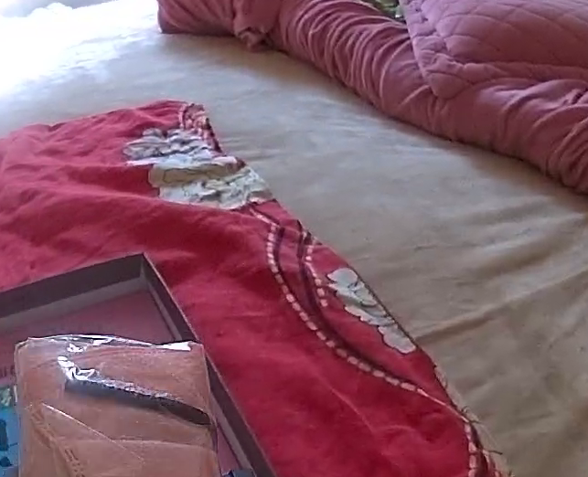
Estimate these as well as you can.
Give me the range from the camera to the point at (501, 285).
39.0 cm
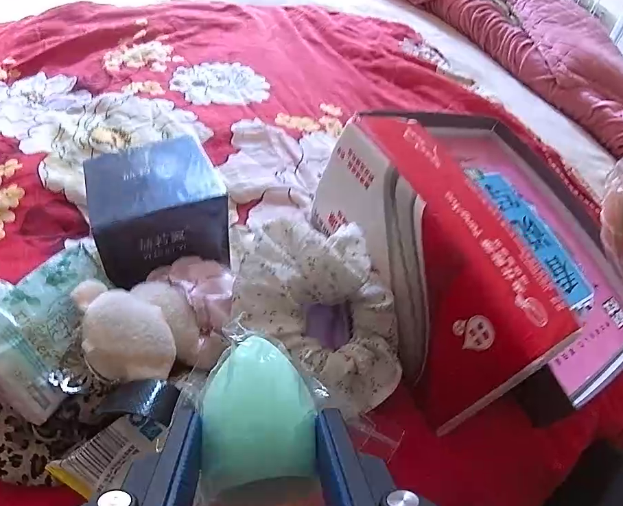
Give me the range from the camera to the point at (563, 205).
41.5 cm
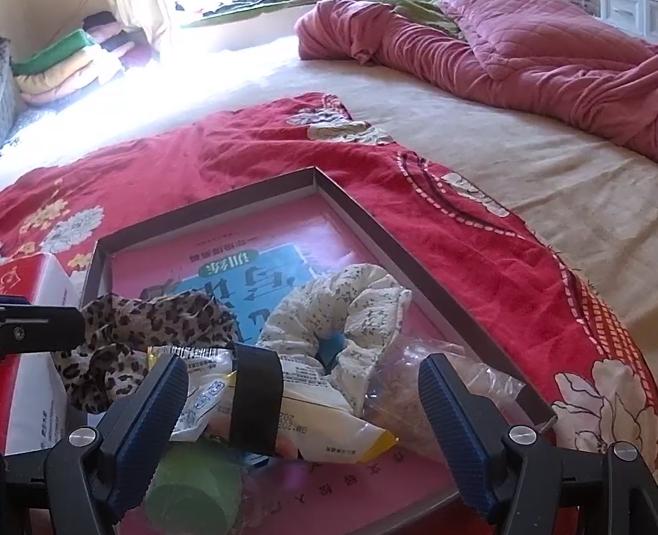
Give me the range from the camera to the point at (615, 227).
28.0 cm
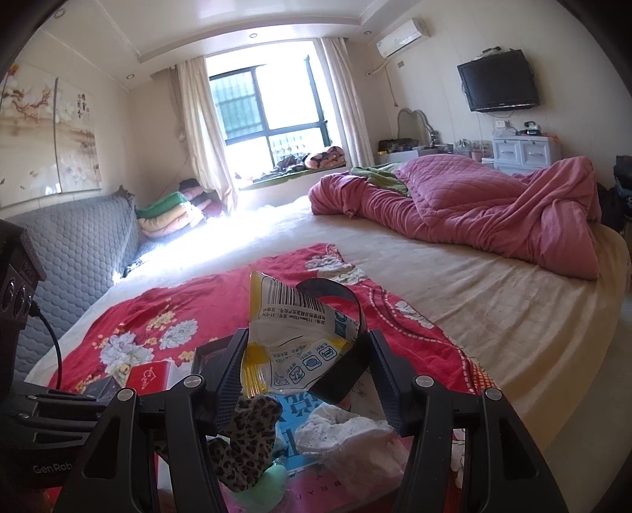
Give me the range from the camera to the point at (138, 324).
54.6 cm
